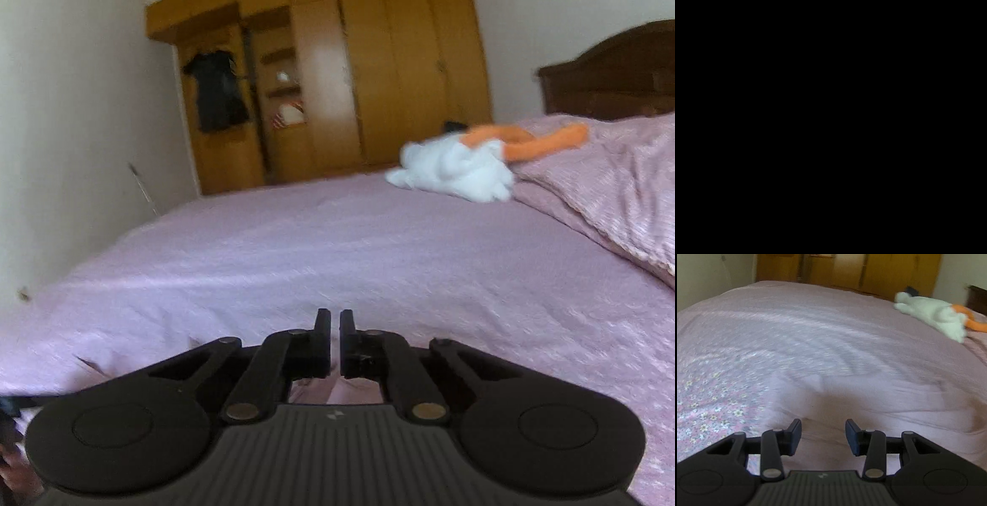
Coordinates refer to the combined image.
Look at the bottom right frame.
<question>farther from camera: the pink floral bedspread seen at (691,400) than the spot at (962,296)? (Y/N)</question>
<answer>N</answer>
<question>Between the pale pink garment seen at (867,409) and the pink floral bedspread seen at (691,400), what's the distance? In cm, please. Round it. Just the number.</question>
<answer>25</answer>
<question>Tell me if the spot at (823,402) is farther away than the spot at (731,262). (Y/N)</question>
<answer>N</answer>
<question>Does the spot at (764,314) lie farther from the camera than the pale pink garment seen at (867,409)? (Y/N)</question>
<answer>Y</answer>
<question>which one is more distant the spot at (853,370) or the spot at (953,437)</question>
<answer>spot at (853,370)</answer>
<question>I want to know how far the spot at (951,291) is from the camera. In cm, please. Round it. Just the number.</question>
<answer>189</answer>
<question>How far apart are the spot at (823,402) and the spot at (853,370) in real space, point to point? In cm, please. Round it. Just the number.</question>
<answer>11</answer>
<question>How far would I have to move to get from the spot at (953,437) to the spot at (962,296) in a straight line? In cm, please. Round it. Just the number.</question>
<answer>243</answer>
